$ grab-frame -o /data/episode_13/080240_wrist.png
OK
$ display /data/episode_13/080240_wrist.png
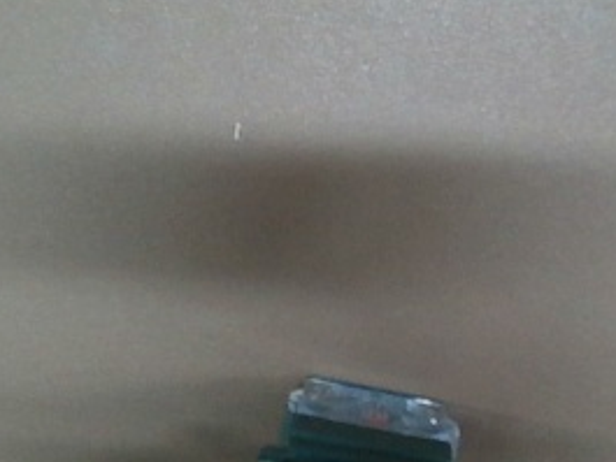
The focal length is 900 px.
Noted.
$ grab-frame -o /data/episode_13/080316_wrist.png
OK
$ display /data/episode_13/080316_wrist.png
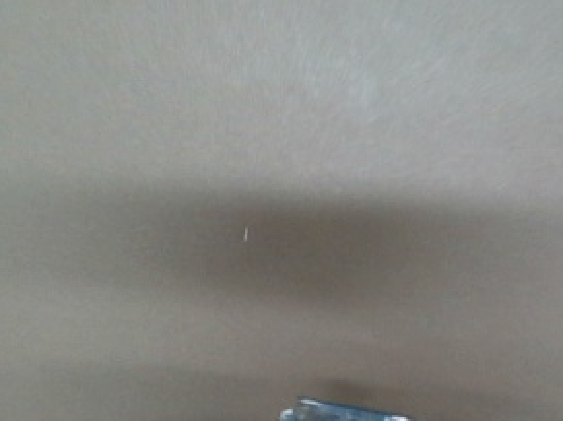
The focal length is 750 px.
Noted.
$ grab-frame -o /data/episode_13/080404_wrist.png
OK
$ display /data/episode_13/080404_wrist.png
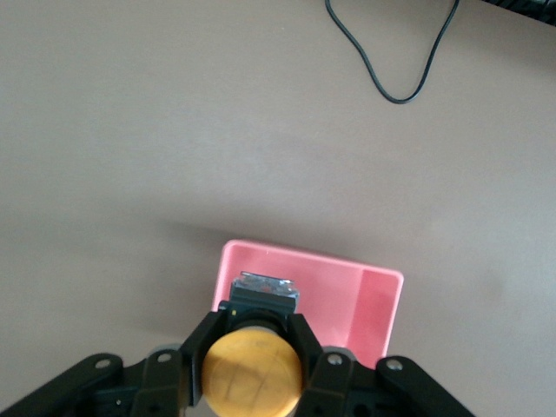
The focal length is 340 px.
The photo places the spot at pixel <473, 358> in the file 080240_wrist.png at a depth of 20.4 centimeters.
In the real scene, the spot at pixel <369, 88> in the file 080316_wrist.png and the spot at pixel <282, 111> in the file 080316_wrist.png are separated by 2.7 centimeters, point to point.
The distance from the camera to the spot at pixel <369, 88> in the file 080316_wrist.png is 22.3 centimeters.
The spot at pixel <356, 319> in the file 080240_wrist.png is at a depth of 20.4 centimeters.
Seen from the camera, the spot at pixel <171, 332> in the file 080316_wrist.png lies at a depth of 23.5 centimeters.
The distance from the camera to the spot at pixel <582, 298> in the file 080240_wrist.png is 20.0 centimeters.
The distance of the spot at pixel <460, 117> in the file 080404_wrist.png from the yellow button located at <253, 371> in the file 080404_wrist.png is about 32.4 centimeters.
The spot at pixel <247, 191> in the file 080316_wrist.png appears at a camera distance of 22.9 centimeters.
